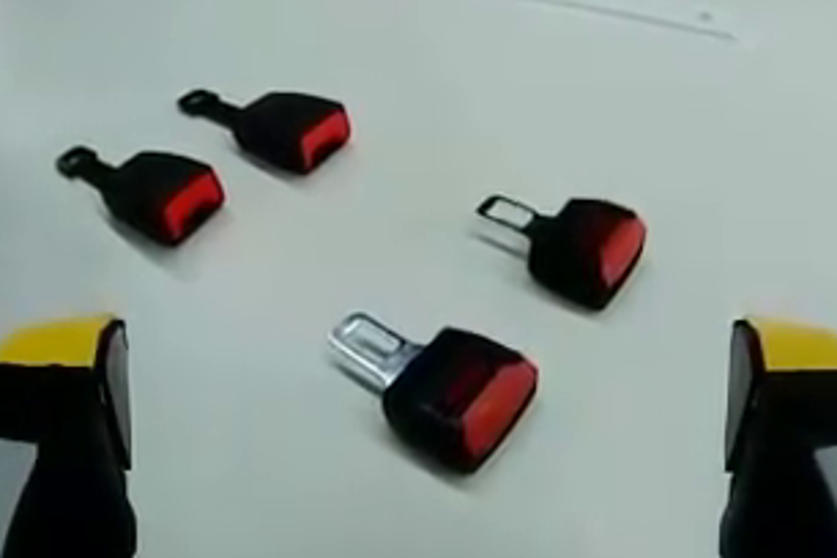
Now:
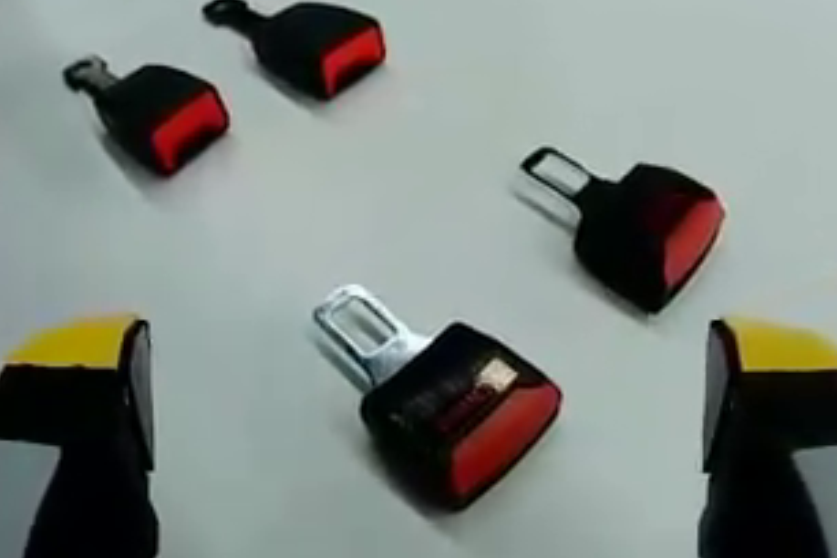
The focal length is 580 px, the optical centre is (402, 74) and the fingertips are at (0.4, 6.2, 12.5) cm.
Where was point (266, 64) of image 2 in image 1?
[246, 147]
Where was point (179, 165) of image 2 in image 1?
[185, 235]
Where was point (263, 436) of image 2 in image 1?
[299, 439]
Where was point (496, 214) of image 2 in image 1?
[458, 250]
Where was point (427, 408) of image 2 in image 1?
[434, 393]
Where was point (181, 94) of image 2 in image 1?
[181, 175]
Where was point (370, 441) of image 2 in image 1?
[390, 428]
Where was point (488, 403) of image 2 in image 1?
[482, 382]
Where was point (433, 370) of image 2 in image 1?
[433, 365]
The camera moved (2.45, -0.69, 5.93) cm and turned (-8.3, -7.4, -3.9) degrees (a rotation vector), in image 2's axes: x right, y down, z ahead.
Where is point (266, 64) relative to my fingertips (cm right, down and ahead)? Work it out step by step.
Match in image 1: (246, 147)
Lens distortion: small
Without the rotation = (246, 147) rotated by (8.3, 7.4, 3.9) degrees = (323, 54)
Disparity in x = 323 - 266 = 57 px
Pixels from centre = 323 - 402 = -79 px
Depth = (focal length * move right - pixels from centre * move ahead) / disparity = (580 * 2.45 - (-79) * 5.93) / 57 = (1421 - (-468.47)) / 57 = 1889.47 / 57 = 33.1 cm
Right of the camera = (x - centre x) * depth / focal length = (266 - 402) * 33.1 / 580 = -7.8 cm
Down from the camera = (y - centre y) * depth / focal length = (64 - 74) * 33.1 / 580 = -0.6 cm
From the fingertips = (right, down, depth) - fingertips = (-7.8, -0.6, 33.1) - (0.4, 6.2, 12.5) = (-8.2, -6.8, 20.6) cm
Between the fingers? no
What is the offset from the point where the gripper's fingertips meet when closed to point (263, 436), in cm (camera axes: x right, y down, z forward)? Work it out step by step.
Match in image 1: (299, 439)
Lens distortion: significant, but it mostly cancels in the depth
Without the rotation = (299, 439) rotated by (8.3, 7.4, 3.9) degrees = (360, 322)
Disparity in y = 322 - 436 = -114 px
Pixels from centre = 322 - 74 = 248 px
Depth = (focal length * move down - pixels from centre * move ahead) / disparity = (580 * (-0.69) - 248 * 5.93) / (-114) = (-400.2 - 1470.64) / (-114) = -1870.84 / (-114) = 16.4 cm
Right of the camera: about -4.7 cm
Down from the camera: about 12.2 cm
From the fingertips = (right, down, depth) - fingertips = (-4.7, 12.2, 16.4) - (0.4, 6.2, 12.5) = (-5.1, 6.0, 3.9) cm
Between the fingers? no
